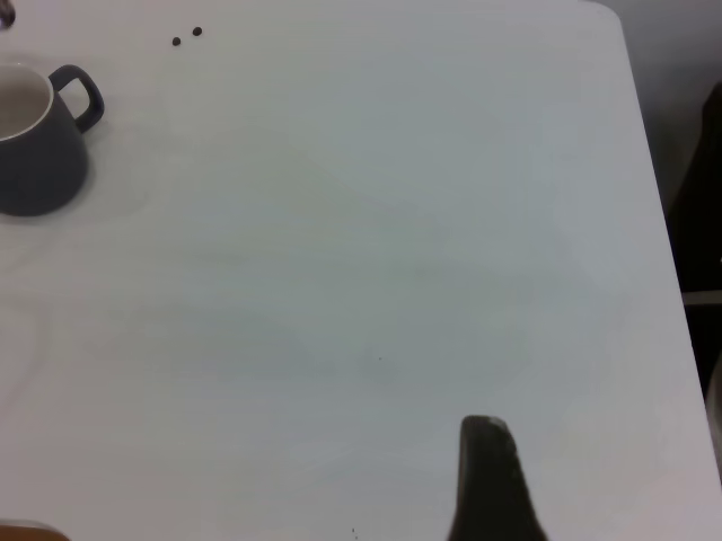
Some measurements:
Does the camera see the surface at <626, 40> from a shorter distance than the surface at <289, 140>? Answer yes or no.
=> No
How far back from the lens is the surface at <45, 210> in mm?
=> 538 mm
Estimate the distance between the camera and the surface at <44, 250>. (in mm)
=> 525 mm
